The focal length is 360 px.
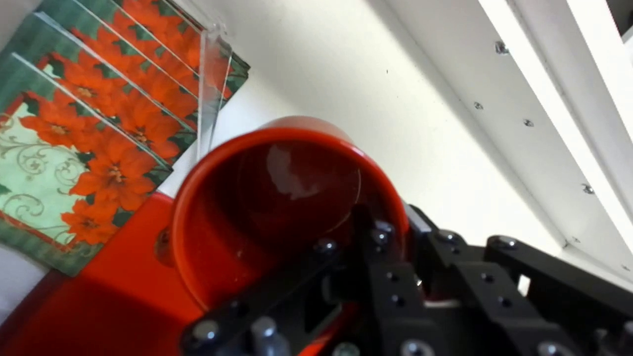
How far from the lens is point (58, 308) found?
10.94 inches

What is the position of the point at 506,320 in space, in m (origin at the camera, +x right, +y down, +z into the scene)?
(0.043, 0.032, 0.081)

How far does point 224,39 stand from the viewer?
0.896 feet

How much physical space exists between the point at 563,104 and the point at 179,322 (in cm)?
36.5

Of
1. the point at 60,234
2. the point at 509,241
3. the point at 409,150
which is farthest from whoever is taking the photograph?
the point at 409,150

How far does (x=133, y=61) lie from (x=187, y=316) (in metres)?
0.234

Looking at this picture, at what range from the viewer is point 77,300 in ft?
0.955

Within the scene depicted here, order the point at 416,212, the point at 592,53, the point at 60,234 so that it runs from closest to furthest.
1. the point at 416,212
2. the point at 592,53
3. the point at 60,234

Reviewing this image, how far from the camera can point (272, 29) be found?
0.279 m

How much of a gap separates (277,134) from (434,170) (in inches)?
11.12

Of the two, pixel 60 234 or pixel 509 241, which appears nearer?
pixel 509 241

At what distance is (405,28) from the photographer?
0.297 metres

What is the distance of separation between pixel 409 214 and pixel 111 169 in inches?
9.31

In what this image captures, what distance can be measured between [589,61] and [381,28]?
0.148m

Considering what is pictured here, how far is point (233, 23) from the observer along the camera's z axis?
10.63 inches

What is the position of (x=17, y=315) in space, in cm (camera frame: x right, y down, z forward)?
(-22.6, 10.4, 27.4)

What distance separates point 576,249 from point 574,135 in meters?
0.288

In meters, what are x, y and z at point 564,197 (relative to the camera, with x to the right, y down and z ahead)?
(0.246, 0.019, 0.359)

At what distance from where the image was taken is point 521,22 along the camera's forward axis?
0.205m

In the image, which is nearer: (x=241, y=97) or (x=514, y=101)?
(x=514, y=101)

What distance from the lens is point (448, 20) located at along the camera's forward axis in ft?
0.776

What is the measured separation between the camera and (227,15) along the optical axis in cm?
26.7

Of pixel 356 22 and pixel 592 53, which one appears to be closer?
pixel 592 53
